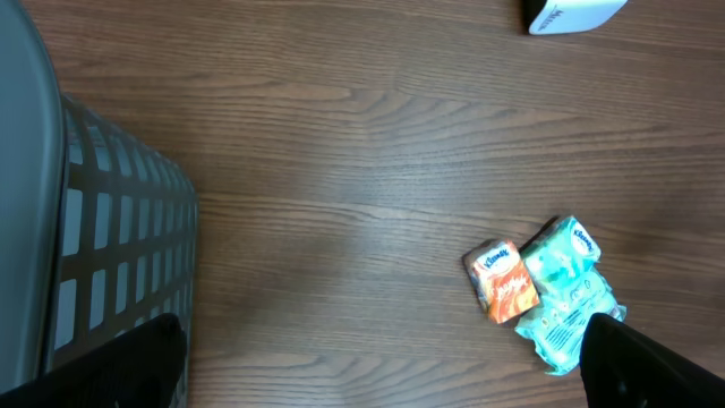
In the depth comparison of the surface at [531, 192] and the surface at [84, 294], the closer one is the surface at [84, 294].
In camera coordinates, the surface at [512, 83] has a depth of 16.3 inches.
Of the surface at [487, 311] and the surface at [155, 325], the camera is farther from the surface at [487, 311].
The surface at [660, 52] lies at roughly 17.0 inches from the camera.
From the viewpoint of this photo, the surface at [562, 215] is 16.3 inches away.
